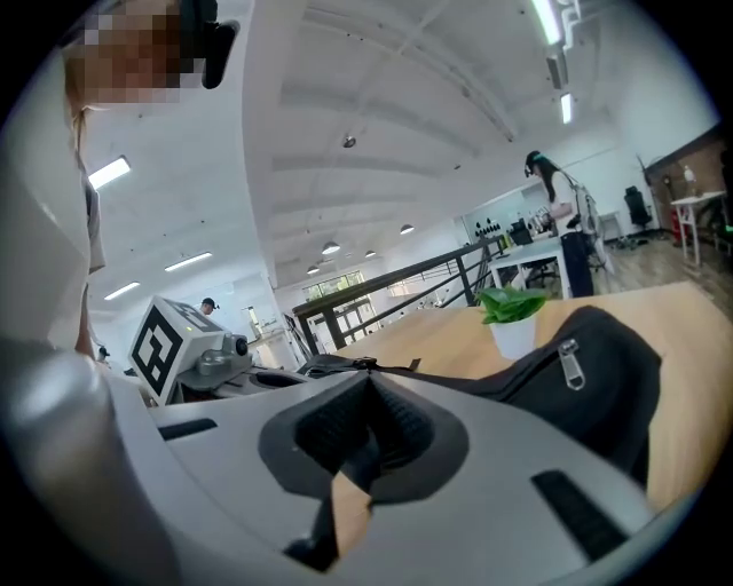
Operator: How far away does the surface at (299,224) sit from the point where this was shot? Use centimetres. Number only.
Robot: 490.1
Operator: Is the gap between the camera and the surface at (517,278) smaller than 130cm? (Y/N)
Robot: N
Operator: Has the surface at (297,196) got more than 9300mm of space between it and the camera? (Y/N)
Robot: N
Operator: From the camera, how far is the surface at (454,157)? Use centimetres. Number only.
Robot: 393.8
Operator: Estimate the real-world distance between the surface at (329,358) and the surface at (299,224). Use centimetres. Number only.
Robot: 542.1
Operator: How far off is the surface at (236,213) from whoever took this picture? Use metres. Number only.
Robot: 2.932
